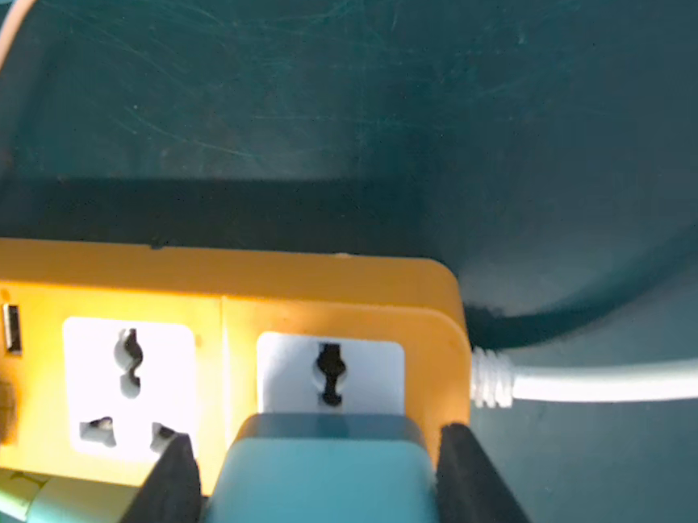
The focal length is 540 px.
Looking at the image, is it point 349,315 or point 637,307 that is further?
point 637,307

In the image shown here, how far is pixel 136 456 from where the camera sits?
5.46 inches

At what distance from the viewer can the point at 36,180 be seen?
0.16 metres

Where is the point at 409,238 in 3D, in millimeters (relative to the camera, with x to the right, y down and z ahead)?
(16, -7, 153)

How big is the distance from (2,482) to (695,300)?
194 millimetres

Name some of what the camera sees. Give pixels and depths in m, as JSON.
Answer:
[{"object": "orange power strip", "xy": [198, 285], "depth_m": 0.129}]

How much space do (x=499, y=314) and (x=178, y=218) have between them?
0.09 metres

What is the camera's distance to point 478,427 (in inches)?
6.57

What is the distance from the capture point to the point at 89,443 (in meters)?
0.14

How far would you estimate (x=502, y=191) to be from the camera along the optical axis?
14.7 cm

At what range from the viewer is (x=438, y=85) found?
0.14m

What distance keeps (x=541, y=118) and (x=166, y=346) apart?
0.11m

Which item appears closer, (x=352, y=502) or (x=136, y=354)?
(x=352, y=502)

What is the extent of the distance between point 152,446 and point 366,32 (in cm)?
11.2

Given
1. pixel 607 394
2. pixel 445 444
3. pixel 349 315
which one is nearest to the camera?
pixel 445 444

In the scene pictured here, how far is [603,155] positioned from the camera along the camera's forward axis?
14.3 cm

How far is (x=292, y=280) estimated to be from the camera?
0.441ft

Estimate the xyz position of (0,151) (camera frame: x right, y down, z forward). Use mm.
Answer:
(-108, -31, 156)
